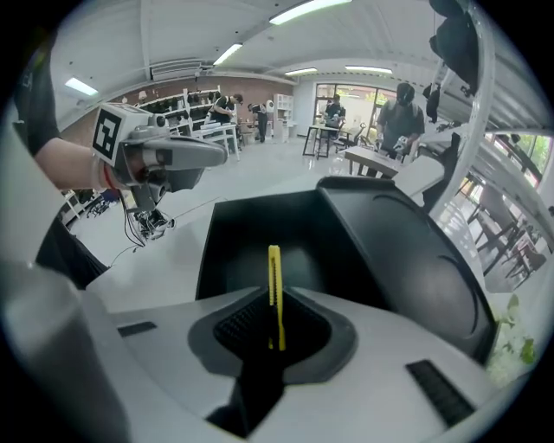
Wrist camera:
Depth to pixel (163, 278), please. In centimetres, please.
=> Roughly 14.6 cm from the viewpoint.
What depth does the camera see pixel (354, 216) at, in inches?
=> The camera is 4.7 in from pixel (354, 216).
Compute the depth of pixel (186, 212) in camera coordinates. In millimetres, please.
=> About 1496 mm from the camera.
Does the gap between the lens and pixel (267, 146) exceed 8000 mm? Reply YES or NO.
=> NO
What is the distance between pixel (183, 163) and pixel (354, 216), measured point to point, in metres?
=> Best guess: 0.206 m.
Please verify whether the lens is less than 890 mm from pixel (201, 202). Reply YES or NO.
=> NO
